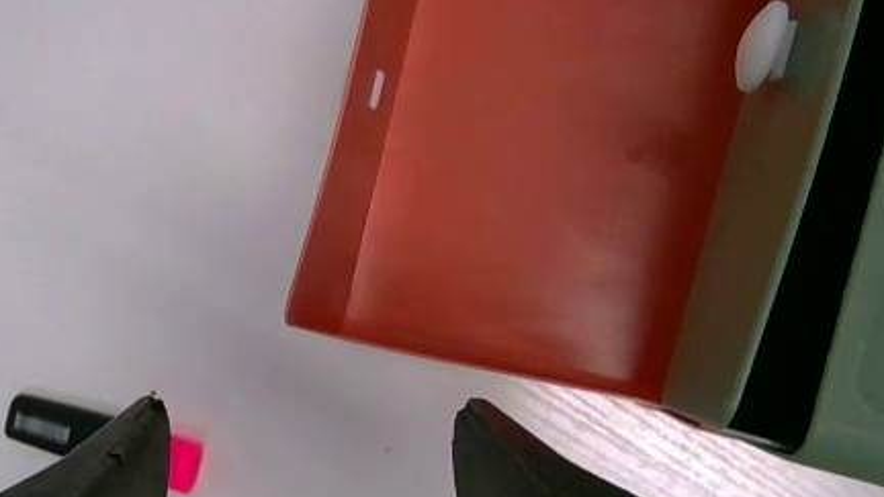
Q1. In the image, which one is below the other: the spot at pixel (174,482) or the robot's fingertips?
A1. the spot at pixel (174,482)

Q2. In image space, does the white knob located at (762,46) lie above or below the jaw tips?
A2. above

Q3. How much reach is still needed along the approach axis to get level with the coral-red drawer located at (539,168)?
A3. about 15.9 cm

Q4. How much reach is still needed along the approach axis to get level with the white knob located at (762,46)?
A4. about 8.4 cm

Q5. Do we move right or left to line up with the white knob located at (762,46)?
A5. right

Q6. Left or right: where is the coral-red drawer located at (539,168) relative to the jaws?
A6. right

